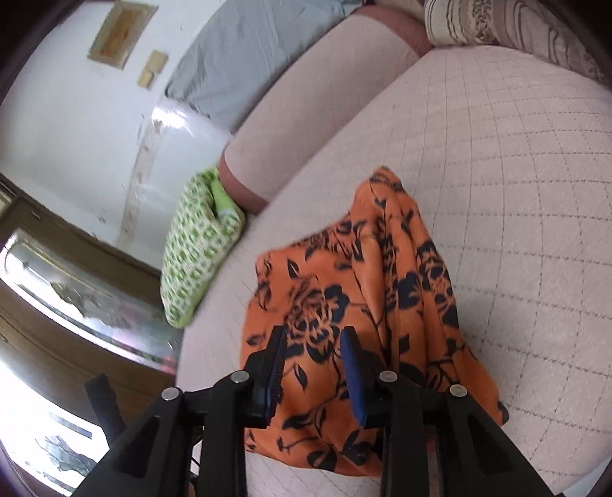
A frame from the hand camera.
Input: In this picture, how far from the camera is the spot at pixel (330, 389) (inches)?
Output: Estimated at 5.6 inches.
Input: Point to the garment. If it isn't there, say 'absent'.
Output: (344, 298)
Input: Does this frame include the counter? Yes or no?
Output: no
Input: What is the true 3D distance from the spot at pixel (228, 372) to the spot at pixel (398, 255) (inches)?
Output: Around 14.9 inches, point to point.
